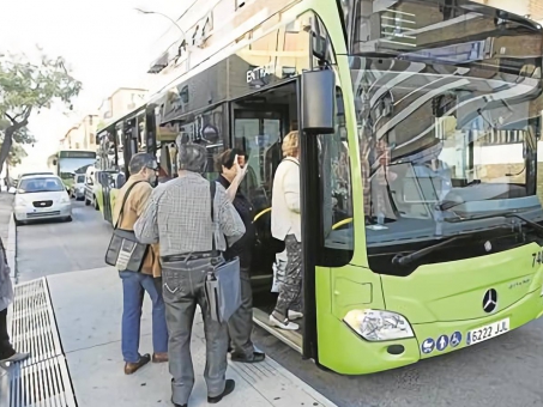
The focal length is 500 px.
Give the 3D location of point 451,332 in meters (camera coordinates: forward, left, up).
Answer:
(3.52, -1.25, -0.90)

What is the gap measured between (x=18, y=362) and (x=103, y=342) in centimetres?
75

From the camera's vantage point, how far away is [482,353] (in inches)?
176

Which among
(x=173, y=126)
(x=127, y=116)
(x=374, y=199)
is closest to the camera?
(x=374, y=199)

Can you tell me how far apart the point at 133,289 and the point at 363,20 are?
2629 mm

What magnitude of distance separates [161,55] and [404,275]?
125 ft

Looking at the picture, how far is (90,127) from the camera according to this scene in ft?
244

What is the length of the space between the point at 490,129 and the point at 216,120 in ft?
8.67

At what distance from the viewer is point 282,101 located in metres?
4.87

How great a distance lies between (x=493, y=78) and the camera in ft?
12.8

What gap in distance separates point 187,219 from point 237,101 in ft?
6.31

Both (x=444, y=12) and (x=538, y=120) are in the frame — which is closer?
(x=444, y=12)

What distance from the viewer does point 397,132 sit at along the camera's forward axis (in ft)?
11.7

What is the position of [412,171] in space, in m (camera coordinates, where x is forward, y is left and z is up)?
(3.63, -1.02, 0.23)

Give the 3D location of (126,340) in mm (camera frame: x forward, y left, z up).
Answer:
(4030, 1171, -1108)

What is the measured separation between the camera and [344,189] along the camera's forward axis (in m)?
3.34

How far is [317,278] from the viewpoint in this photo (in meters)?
3.56

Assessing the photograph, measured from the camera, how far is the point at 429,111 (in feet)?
12.2

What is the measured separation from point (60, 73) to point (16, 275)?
28823 mm

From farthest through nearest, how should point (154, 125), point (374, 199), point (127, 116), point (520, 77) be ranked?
1. point (127, 116)
2. point (154, 125)
3. point (520, 77)
4. point (374, 199)

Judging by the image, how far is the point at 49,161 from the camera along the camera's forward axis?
42787 millimetres

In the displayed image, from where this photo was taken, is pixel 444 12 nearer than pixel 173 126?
Yes
